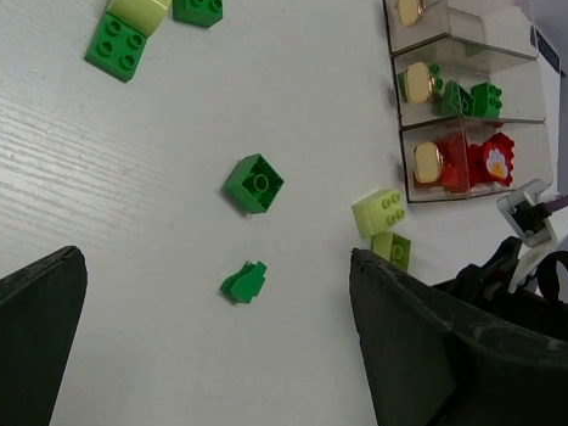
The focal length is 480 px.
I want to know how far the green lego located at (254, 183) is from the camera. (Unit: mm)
350

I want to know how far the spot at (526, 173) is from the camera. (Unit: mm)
642

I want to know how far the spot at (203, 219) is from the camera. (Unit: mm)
343

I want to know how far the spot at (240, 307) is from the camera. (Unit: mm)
360

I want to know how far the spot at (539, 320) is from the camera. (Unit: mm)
365

